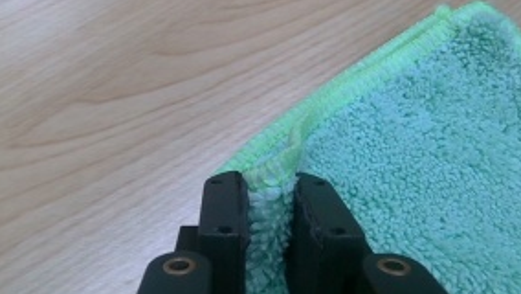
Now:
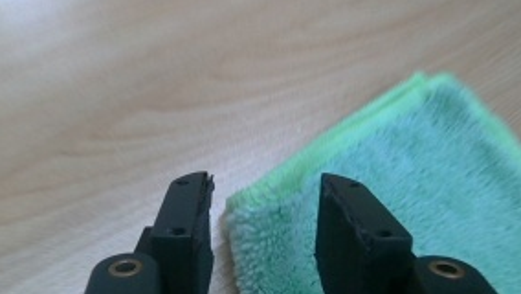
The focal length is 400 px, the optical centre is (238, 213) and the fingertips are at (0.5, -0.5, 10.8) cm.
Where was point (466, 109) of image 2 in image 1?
[507, 48]
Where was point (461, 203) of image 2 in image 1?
[495, 165]
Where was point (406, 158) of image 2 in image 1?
[423, 113]
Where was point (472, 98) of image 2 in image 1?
[514, 33]
